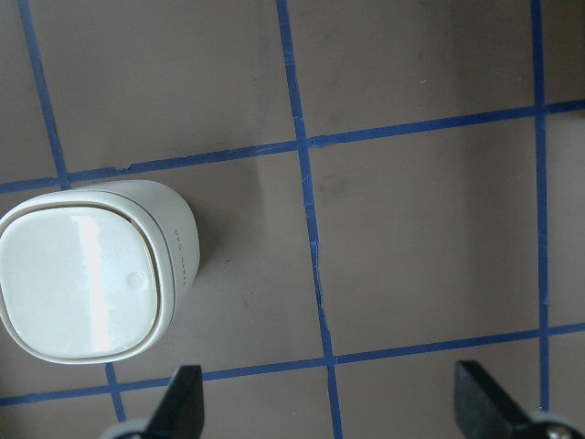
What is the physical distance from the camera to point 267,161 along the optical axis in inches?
16.70

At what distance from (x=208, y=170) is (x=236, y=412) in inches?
10.92

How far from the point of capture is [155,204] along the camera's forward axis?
33.7 cm

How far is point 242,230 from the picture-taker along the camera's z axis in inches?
17.27

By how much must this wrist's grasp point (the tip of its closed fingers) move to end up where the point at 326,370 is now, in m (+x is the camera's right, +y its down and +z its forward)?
(0.021, 0.112, 0.313)

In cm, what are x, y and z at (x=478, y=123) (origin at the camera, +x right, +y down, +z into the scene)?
(17.9, -9.3, 41.8)

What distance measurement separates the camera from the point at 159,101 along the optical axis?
16.18 inches

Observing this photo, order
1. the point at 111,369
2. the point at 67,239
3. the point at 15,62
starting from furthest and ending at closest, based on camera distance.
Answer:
the point at 111,369 > the point at 15,62 > the point at 67,239

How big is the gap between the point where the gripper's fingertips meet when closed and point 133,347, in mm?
210

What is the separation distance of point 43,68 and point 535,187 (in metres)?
0.501

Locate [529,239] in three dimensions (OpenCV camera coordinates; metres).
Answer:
(0.243, 0.024, 0.443)

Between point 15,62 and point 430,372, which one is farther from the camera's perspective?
point 430,372

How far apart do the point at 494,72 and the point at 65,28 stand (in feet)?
1.353

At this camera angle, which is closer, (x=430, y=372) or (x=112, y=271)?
(x=112, y=271)

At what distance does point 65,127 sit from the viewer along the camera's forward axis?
16.33 inches

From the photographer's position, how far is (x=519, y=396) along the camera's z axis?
1.579 feet

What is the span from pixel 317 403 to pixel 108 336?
0.868 feet

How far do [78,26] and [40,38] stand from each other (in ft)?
0.127

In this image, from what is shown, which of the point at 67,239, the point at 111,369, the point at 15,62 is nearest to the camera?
the point at 67,239

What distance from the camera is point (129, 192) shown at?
1.083 feet

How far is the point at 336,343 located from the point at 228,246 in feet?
0.527

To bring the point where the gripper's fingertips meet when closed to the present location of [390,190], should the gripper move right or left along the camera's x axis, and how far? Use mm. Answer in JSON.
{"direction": "right", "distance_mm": 84}

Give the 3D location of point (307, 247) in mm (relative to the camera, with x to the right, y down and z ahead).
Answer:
(10, 32, 443)

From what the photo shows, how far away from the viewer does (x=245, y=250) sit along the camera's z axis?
443 millimetres

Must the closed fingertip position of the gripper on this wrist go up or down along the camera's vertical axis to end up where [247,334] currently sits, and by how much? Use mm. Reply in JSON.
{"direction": "down", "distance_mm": 69}

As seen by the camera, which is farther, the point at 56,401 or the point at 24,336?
the point at 56,401

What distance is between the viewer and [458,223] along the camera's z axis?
1.440 ft
